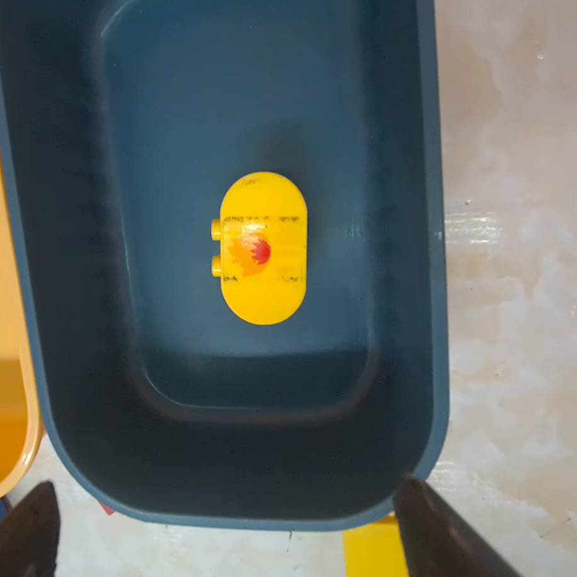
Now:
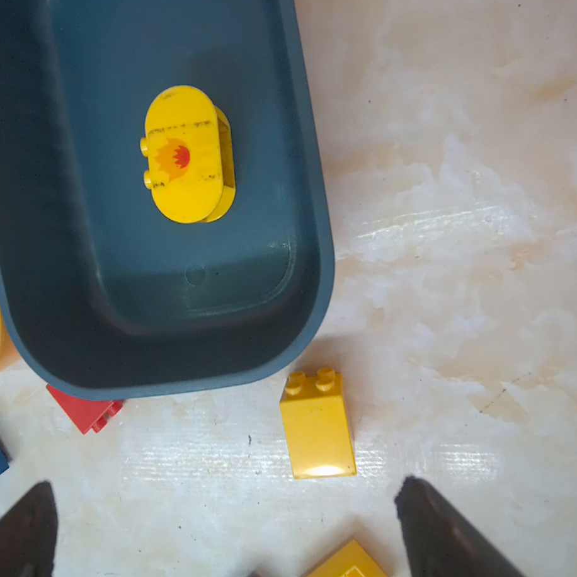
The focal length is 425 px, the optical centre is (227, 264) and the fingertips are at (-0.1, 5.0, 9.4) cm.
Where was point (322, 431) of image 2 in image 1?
[384, 557]
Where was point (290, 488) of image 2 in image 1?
out of view
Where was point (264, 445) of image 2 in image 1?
[304, 542]
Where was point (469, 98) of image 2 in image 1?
out of view
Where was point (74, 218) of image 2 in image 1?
[115, 282]
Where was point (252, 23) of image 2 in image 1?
[344, 99]
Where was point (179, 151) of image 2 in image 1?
[258, 245]
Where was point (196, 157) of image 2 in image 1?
[277, 255]
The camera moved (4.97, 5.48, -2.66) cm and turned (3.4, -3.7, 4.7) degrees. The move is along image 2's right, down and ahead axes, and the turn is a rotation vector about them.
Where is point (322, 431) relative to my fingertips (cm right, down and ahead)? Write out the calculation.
Same point in image 1: (384, 557)
Lens distortion: small
Corrected for the turn = (384, 557) rotated by (-3.4, 3.7, -4.7) degrees = (450, 589)
Shift in y = 589 - 431 = 158 px
Pixels from centre = 589 - 264 = 325 px
Depth = (focal length * move down - pixels from centre * move ahead) / shift = (425 * 5.48 - 325 * (-2.66)) / 158 = (2329 - (-864.5)) / 158 = 3193.5 / 158 = 20.2 cm
Right of the camera ~ 4.5 cm
Down from the camera ~ 7.4 cm
From the fingertips = (right, down, depth) - fingertips = (4.5, 7.4, 20.2) - (-0.1, 5.0, 9.4) = (4.6, 2.4, 10.8) cm
Between the fingers? no
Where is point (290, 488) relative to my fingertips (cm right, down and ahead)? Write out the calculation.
Same point in image 1: out of view, so can't triangulate
Estimated depth ~ 25.1 cm
Right of the camera ~ 3.7 cm
Down from the camera ~ 12.4 cm
From the fingertips = (right, down, depth) - fingertips = (3.7, 12.4, 25.1) - (-0.1, 5.0, 9.4) = (3.8, 7.4, 15.7) cm
Between the fingers? no
